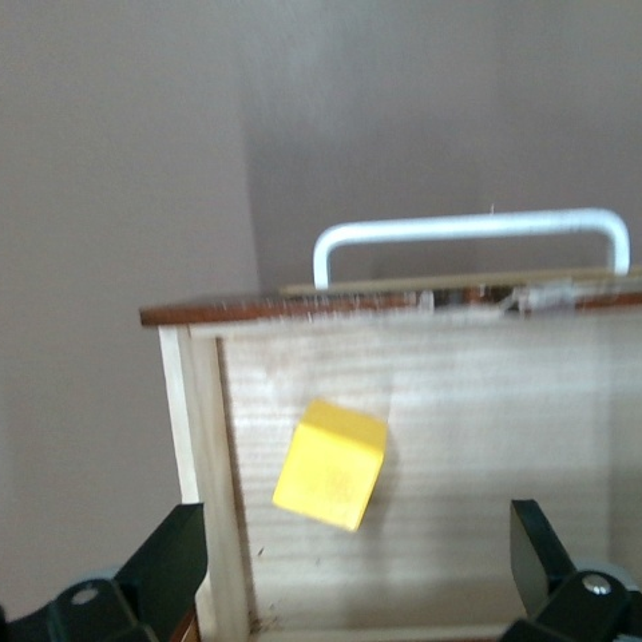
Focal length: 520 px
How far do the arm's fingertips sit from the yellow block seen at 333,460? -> 11.0 centimetres
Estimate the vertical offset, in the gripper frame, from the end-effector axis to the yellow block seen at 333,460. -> 2.5 centimetres down
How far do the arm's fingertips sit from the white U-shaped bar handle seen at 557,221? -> 17.9 centimetres
